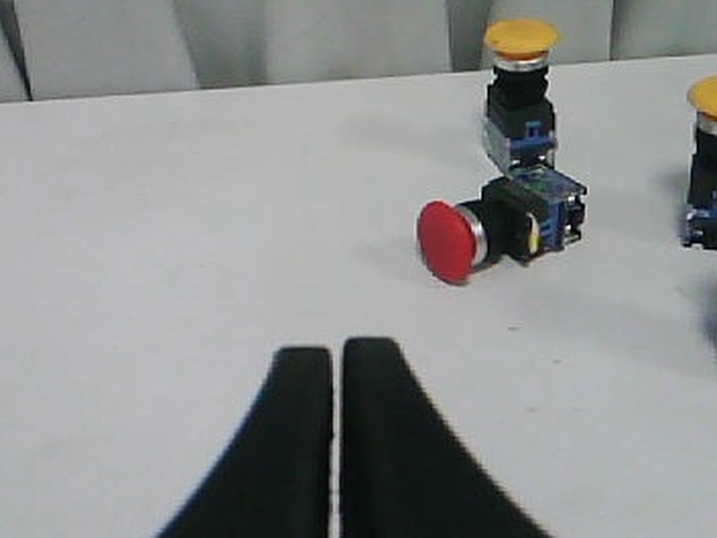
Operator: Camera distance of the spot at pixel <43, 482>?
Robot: 388 millimetres
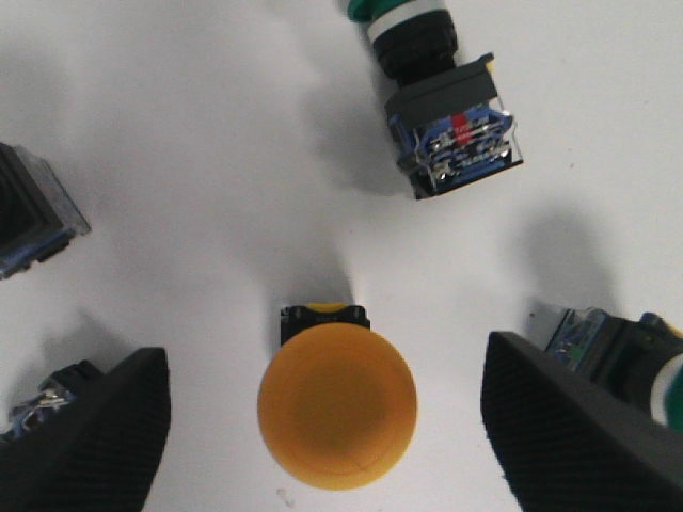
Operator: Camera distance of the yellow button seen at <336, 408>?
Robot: 128 millimetres
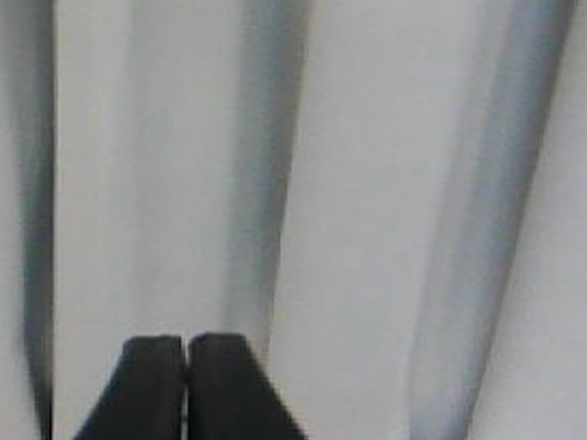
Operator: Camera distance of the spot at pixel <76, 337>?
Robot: 566 millimetres
